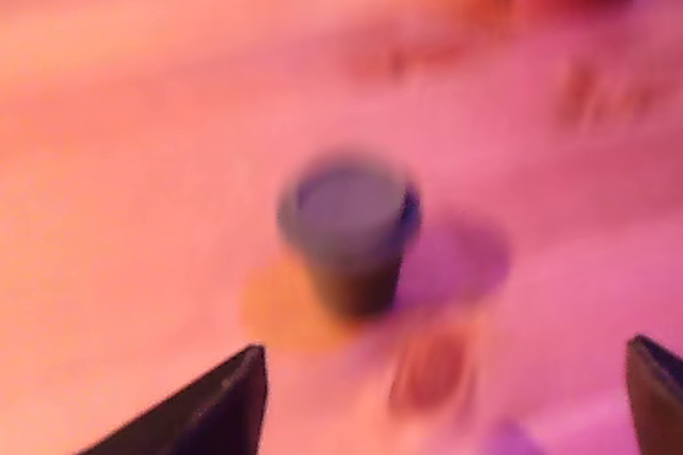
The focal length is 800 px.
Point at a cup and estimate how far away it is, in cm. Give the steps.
Position in the image: (353, 208)
Endpoints: (320, 298), (369, 157)
Apparent size = sqrt((369 - 320)**2 + (298 - 157)**2) = 149 px
Actual size ~ 3.9 cm
Depth = focal length * actual size / apparent size = 800 * 3.9 / 149 = 20.9 cm
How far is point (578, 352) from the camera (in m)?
0.218
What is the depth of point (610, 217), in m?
0.253
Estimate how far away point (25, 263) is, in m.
0.237
